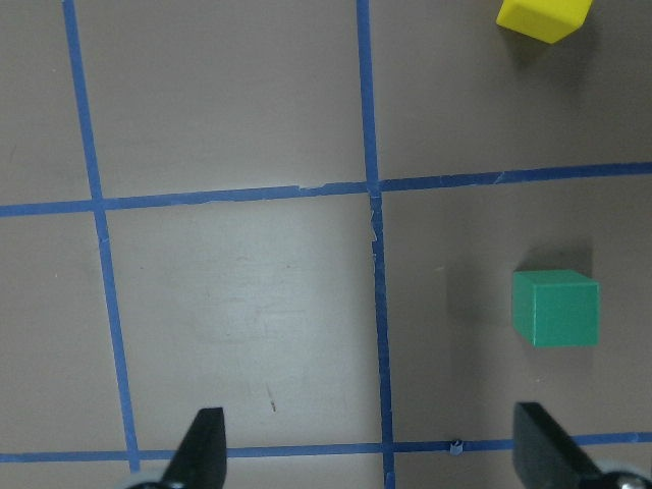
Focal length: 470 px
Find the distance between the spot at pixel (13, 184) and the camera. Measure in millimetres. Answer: 413mm.
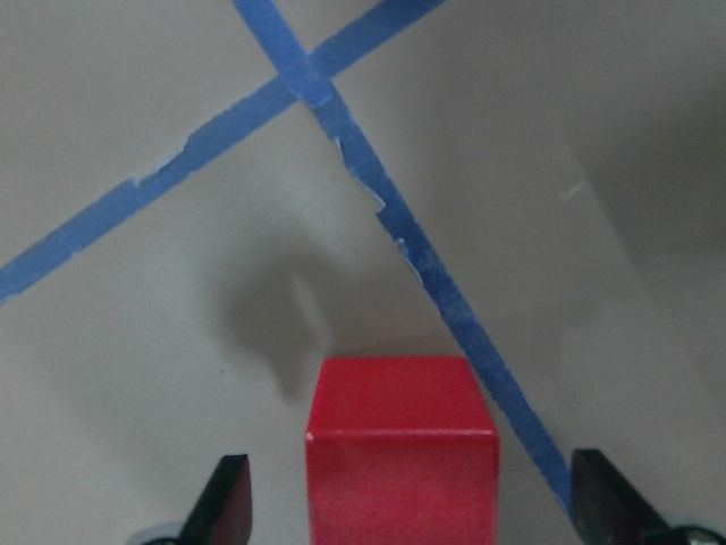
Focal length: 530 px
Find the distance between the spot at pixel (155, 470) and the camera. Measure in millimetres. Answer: 192mm.
